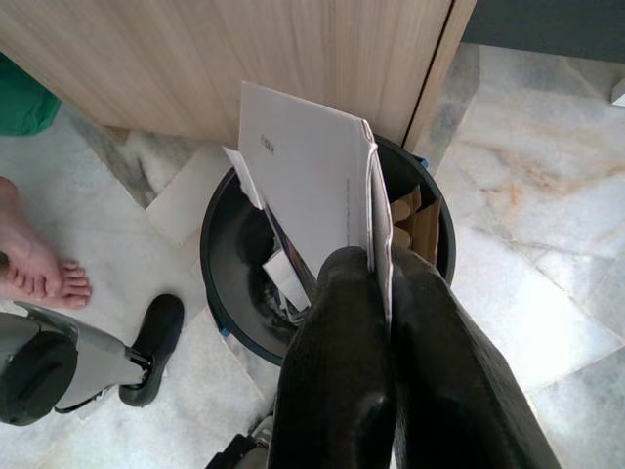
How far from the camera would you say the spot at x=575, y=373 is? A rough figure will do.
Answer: Roughly 670 mm
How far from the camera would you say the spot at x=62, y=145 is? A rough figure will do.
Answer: Roughly 799 mm
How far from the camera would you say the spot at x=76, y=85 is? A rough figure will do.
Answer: Roughly 608 mm
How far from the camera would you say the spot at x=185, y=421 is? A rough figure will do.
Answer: Roughly 684 mm
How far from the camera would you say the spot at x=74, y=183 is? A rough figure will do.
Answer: Roughly 783 mm
